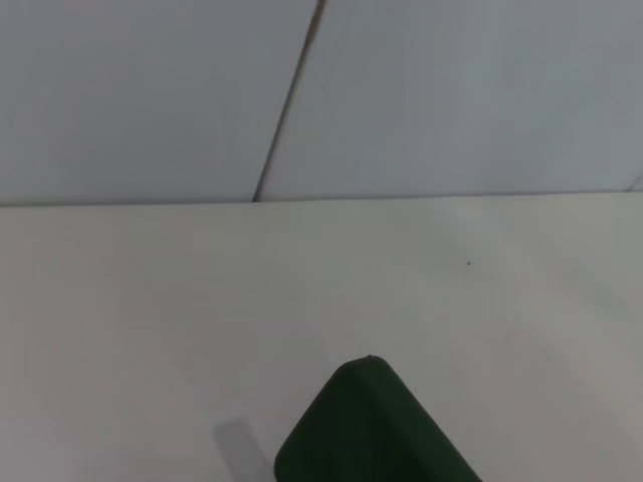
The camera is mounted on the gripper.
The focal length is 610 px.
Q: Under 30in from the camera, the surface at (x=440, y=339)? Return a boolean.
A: True
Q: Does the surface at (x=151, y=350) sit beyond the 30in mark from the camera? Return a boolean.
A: False
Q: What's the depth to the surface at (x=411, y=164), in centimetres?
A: Depth: 42.0cm.
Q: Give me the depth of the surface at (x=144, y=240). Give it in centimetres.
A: About 32.6cm.
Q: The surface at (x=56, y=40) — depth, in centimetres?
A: 26.0cm from the camera.
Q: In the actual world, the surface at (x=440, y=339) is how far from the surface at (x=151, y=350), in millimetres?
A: ~159mm
